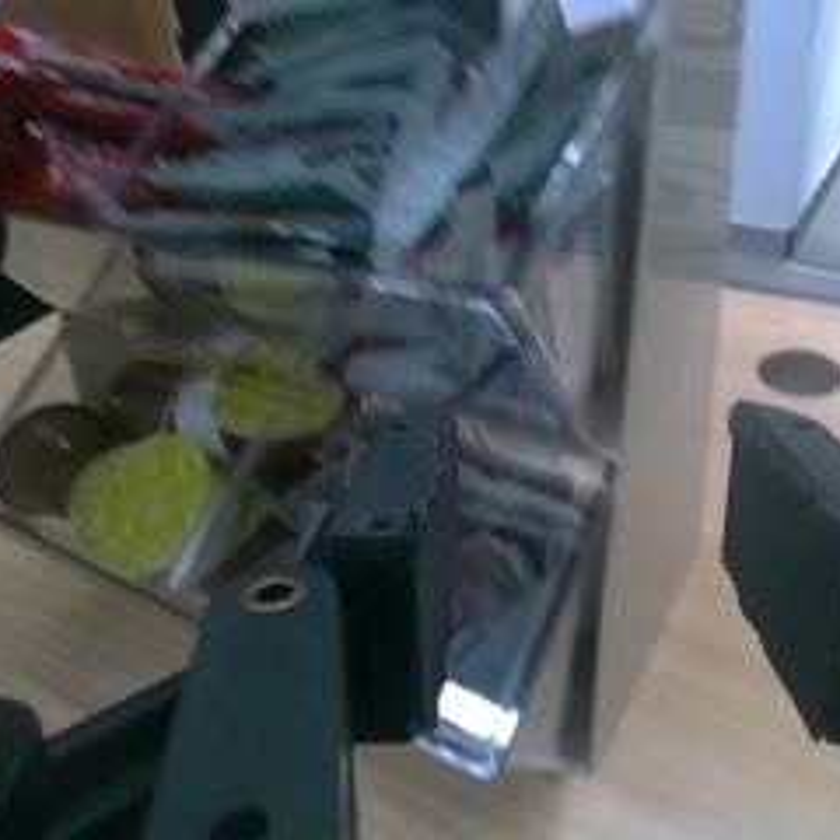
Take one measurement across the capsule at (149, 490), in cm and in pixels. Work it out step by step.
Physical span ≈ 5.2 cm
Edge pixels: (95, 552), (192, 442)
Apparent span = √((192 − 95)² + (552 − 442)²) = 147 px
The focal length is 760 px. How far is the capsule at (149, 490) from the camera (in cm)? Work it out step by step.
Distance = focal length × physical span / apparent span = 760 × 5.2 / 147 = 26.9 cm
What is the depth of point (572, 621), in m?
0.24
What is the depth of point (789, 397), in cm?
44.1
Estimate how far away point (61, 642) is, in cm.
34.4
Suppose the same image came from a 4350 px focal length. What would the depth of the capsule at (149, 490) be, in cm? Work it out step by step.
Distance = focal length × physical span / apparent span = 4350 × 5.2 / 147 = 153.9 cm
